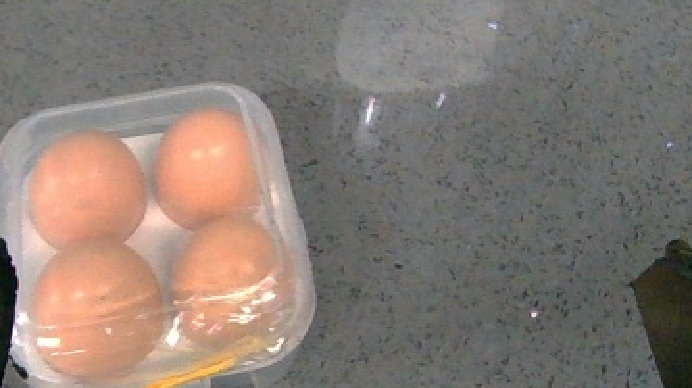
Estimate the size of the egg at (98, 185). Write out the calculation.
True size ≈ 3.9 cm
Edges: (29, 193), (145, 180)
Apparent size = √((145 - 29)² + (193 - 180)²) = 117 px
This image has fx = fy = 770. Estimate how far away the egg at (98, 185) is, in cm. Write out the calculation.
Depth = focal length × true size / apparent size = 770 × 3.9 / 117 = 25.7 cm
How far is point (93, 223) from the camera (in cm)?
25.2
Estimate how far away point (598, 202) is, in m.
0.329
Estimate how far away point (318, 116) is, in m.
0.353
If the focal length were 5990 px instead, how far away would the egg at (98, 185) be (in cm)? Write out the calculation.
Depth = focal length × true size / apparent size = 5990 × 3.9 / 117 = 199.7 cm
